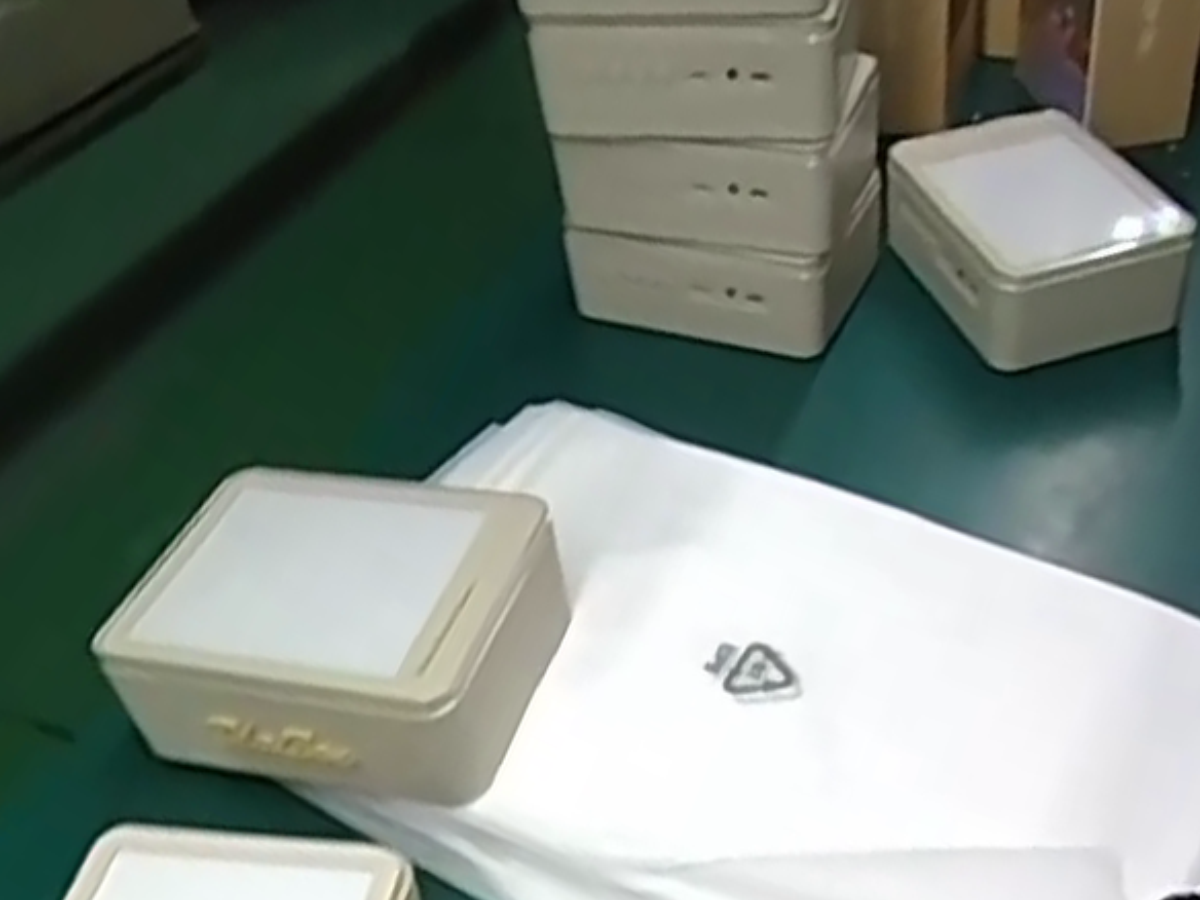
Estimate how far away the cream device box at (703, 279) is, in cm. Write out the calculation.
Endpoints: (573, 297), (881, 242)
Physical size ≈ 16.2 cm
Size in pixels = √((881 - 573)² + (297 - 242)²) = 313 px
Focal length ≈ 1400 px
Distance = focal length · physical size / size in pixels = 1400 · 16.2 / 313 = 72.5 cm
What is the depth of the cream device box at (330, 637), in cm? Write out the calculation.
Endpoints: (94, 637), (563, 637)
Physical size ≈ 17.4 cm
Size in pixels = 563 - 94 = 469 px
Distance = focal length · physical size / size in pixels = 1400 · 17.4 / 469 = 51.9 cm
